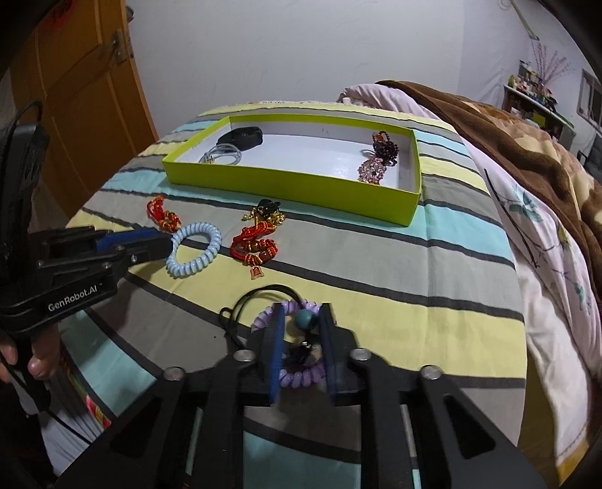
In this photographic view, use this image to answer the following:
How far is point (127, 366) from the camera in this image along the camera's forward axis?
112 mm

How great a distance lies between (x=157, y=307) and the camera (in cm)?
14.4

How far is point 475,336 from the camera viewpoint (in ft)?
0.363

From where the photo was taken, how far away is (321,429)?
9.3cm

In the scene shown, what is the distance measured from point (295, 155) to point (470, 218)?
0.204m

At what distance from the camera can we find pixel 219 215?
7.99 inches

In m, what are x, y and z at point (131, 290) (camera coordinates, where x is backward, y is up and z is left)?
(-0.154, -0.031, 0.140)

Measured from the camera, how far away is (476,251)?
152 millimetres

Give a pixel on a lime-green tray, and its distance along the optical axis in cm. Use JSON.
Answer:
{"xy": [294, 188], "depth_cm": 19.1}

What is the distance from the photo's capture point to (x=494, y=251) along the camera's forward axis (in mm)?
149

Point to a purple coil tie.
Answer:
(301, 372)

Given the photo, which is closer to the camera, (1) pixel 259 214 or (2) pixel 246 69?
(1) pixel 259 214

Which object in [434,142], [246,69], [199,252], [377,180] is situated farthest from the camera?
[246,69]

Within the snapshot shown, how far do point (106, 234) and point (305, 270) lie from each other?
160 millimetres

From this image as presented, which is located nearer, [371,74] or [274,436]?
[274,436]

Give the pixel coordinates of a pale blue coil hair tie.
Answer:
[194,248]

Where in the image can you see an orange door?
(75, 94)

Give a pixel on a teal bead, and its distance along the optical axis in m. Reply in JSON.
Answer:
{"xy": [306, 319], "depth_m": 0.118}

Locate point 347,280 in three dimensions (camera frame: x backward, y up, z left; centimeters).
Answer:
(-15.0, -1.9, -3.2)

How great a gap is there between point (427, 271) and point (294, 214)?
117mm

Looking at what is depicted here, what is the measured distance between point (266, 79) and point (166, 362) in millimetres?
1363

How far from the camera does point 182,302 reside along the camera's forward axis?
0.145 meters
